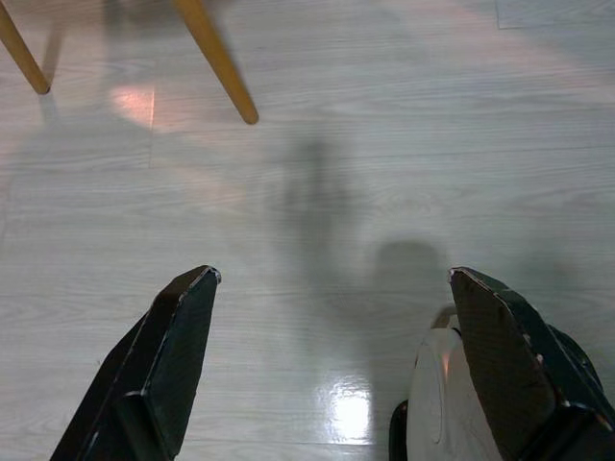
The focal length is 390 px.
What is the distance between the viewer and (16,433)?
532mm

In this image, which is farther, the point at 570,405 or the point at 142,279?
the point at 142,279

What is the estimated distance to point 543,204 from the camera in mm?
502

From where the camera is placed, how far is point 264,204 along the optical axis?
0.550 m

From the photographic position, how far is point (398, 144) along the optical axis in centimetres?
53.2

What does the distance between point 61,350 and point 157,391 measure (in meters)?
0.591

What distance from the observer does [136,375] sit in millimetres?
68

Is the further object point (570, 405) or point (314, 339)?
point (314, 339)

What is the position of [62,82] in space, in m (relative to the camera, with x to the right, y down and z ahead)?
(-0.395, -0.237, 0.626)

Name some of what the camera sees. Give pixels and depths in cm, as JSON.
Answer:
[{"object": "bare wooden floor", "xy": [317, 145], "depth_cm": 54.8}]

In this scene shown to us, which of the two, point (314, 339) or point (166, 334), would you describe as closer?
point (166, 334)

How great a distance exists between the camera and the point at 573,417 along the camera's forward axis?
0.206 ft

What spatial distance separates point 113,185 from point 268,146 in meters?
0.241

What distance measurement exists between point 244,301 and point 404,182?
26.8cm

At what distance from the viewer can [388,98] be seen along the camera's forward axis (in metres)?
0.542

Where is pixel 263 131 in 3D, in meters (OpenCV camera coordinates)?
(-0.065, -0.143, 0.567)

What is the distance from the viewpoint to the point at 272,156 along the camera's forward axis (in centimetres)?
55.8

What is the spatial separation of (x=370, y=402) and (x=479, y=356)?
44.8 cm
